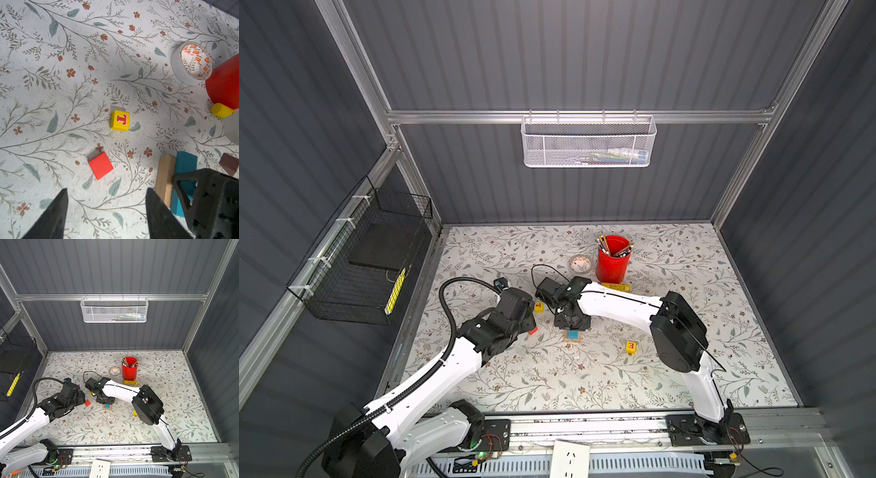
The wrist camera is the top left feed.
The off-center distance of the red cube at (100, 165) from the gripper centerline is 0.3 inches to the left.
